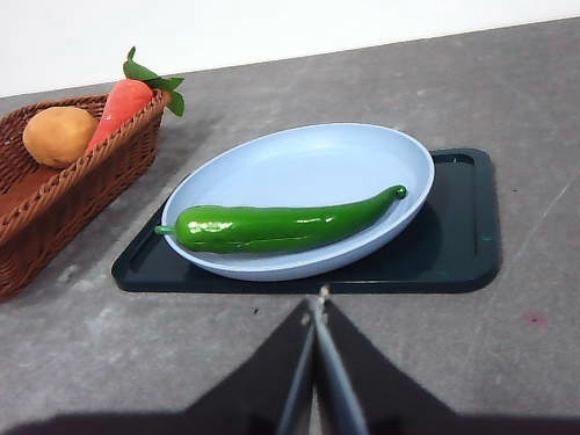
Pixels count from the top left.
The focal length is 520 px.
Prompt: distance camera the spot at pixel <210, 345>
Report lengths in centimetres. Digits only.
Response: 31

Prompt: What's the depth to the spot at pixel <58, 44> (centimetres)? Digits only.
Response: 83

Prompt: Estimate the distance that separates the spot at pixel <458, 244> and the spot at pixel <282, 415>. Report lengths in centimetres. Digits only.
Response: 27

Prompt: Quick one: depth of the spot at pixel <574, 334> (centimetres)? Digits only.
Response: 25

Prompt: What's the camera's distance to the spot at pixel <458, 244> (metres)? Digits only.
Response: 0.33

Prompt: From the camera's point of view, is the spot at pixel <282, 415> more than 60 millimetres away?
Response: yes

